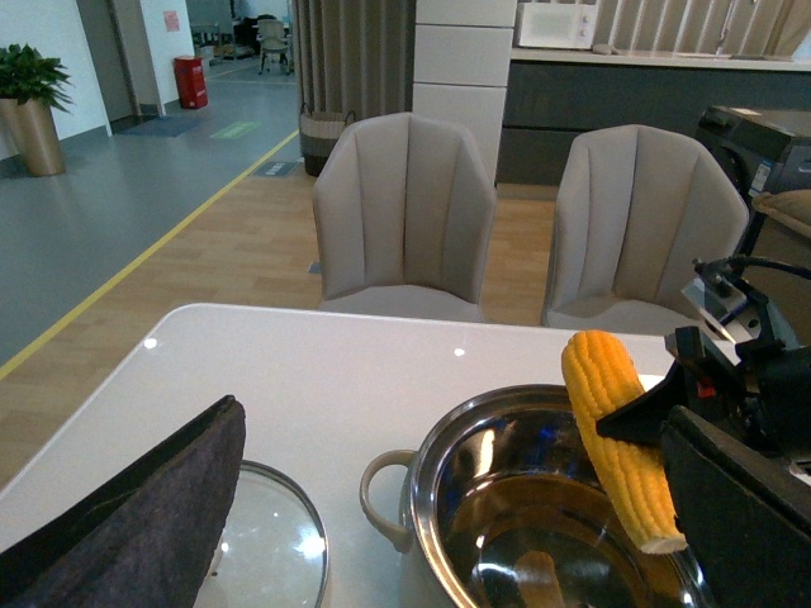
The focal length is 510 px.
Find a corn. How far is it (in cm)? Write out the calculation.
Pixel: (601, 376)
Endpoints: (588, 330), (652, 552)
Size in the image = √((652 - 588)² + (552 - 330)²) = 231 px
Physical size ≈ 14.2 cm
Distance = focal length · physical size / size in the image = 510 · 14.2 / 231 = 31.4 cm
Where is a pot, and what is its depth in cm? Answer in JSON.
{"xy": [508, 522], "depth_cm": 42.9}
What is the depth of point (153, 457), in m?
0.079
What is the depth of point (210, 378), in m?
0.674
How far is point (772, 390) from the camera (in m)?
0.247
